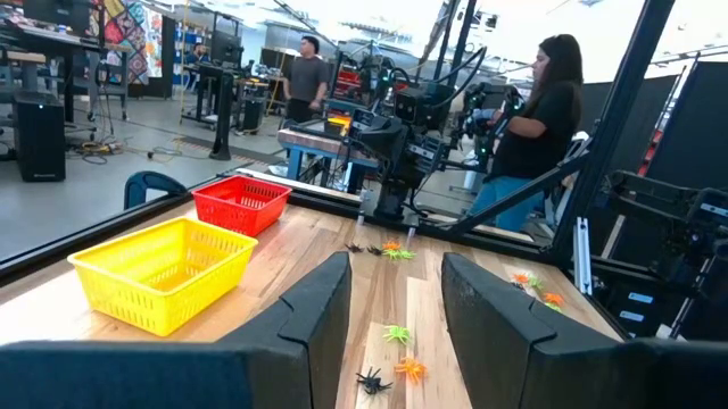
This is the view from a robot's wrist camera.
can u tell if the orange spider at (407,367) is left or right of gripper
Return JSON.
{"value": "right"}

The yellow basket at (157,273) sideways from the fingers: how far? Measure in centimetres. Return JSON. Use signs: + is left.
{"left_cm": 25.5}

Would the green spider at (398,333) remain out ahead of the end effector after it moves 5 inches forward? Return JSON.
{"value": true}

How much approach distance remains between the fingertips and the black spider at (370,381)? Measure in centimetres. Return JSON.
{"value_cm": 17.3}

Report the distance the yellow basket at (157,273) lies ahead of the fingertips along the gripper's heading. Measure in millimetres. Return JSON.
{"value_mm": 279}

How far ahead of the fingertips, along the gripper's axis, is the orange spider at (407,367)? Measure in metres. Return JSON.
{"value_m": 0.200}

